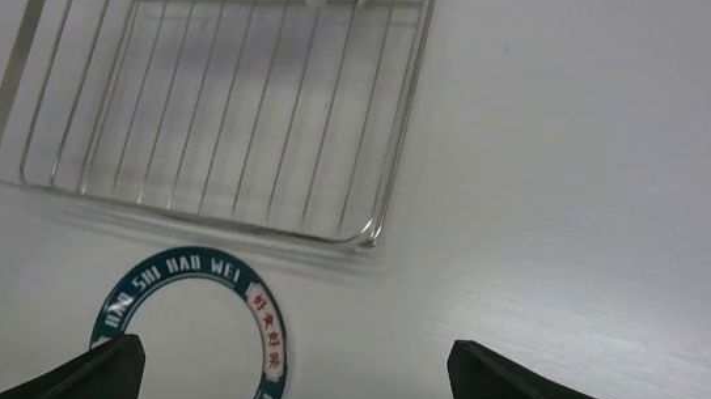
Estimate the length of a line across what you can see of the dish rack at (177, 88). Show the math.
Actual size ≈ 31.2 cm
Opposite edges: (14, 43), (410, 105)
Size in the image = √((410 − 14)² + (105 − 43)²) = 401 px
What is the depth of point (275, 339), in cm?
39.5
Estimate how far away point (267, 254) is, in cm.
41.6
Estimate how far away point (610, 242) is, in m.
0.344
